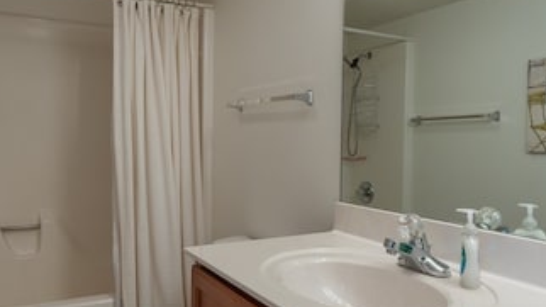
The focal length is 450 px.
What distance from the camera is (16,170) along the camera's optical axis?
3.07 metres

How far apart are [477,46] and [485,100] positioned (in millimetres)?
163

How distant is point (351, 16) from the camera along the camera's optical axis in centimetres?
164

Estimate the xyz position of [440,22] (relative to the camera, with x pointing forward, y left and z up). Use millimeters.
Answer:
(1406, -528, 412)

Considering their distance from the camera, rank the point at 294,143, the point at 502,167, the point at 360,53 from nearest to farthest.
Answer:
1. the point at 502,167
2. the point at 360,53
3. the point at 294,143

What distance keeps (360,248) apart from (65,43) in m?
2.66

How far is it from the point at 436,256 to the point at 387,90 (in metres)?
0.60

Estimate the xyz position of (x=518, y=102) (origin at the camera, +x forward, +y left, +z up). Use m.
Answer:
(1.19, -0.66, 0.14)

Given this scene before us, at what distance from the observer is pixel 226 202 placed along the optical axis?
2510mm

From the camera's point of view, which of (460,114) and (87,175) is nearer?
(460,114)

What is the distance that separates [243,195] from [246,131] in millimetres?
333

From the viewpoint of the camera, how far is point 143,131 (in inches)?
93.1

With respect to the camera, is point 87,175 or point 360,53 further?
point 87,175

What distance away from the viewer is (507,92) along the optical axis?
1213mm

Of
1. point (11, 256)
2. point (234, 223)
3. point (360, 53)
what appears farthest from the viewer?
point (11, 256)

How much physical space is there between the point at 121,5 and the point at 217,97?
689 millimetres

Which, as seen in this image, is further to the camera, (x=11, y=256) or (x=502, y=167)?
(x=11, y=256)

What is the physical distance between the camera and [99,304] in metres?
2.33

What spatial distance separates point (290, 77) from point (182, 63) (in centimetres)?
79

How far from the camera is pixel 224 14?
2.51m

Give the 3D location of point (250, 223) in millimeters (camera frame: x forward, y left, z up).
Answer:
(2286, 111, -347)

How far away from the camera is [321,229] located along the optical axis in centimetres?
182

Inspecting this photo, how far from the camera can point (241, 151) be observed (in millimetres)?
2357
